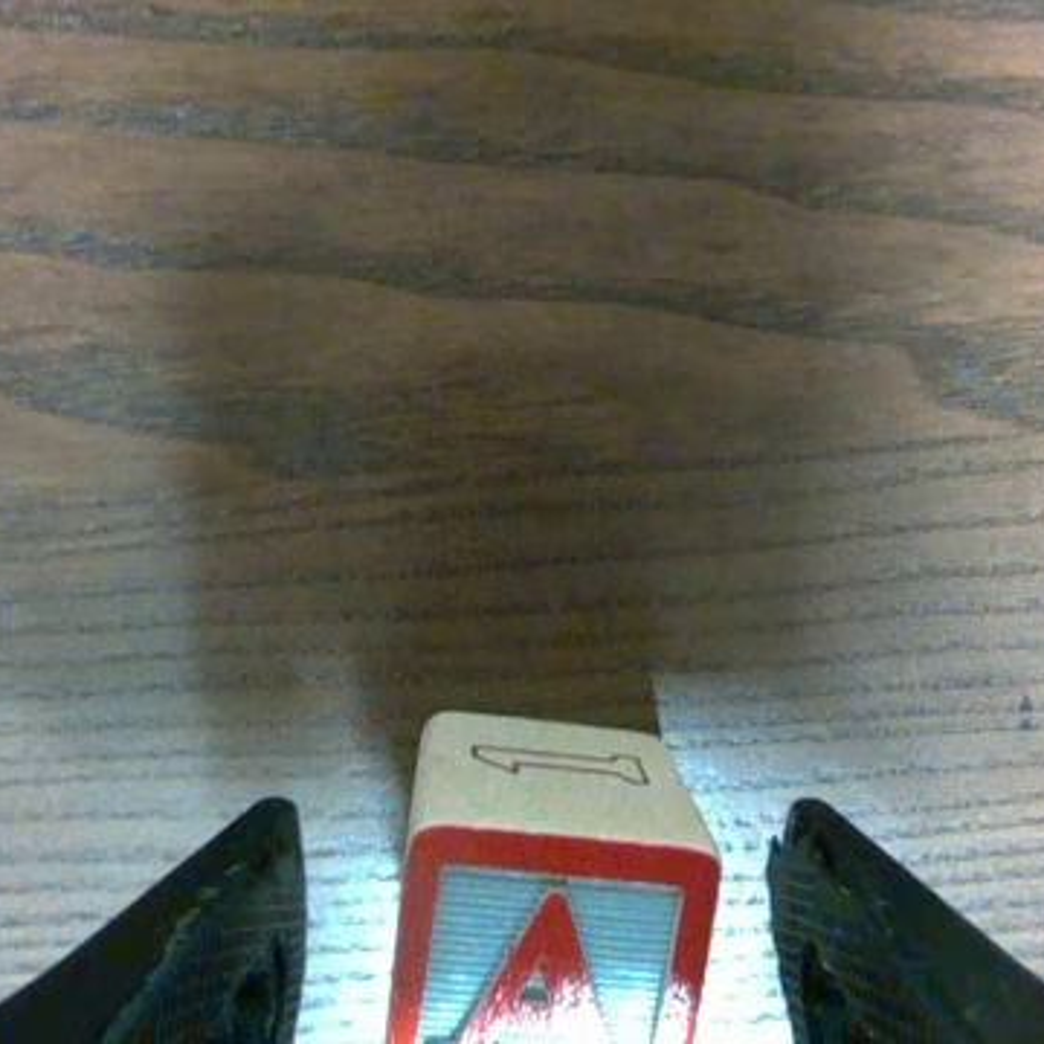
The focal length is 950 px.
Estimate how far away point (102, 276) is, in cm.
10.5
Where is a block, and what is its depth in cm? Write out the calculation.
Pixel: (561, 856)
Opposite edges: (405, 875), (714, 904)
Apparent size = √((714 − 405)² + (904 − 875)²) = 310 px
Actual size ≈ 2.9 cm
Depth = focal length × actual size ÷ apparent size = 950 × 2.9 ÷ 310 = 8.9 cm
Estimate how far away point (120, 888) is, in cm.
11.5
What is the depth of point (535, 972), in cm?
8.7
